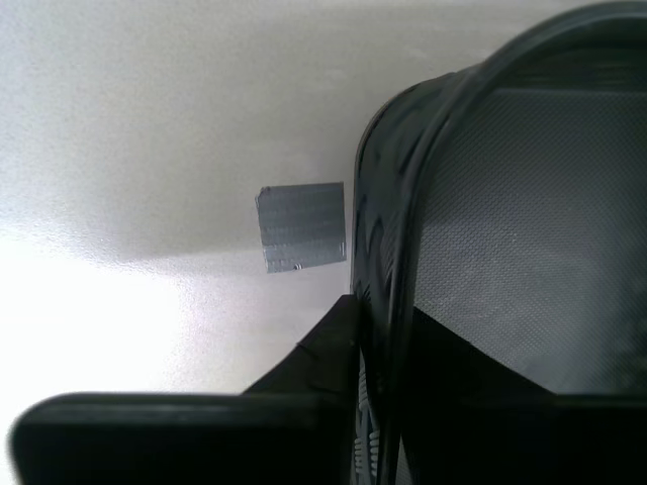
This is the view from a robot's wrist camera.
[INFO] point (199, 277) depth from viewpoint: 11.6 centimetres
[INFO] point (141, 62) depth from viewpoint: 9.4 centimetres
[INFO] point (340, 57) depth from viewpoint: 10.1 centimetres
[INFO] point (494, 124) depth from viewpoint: 11.0 centimetres
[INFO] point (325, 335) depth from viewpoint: 7.7 centimetres
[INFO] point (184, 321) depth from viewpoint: 12.0 centimetres
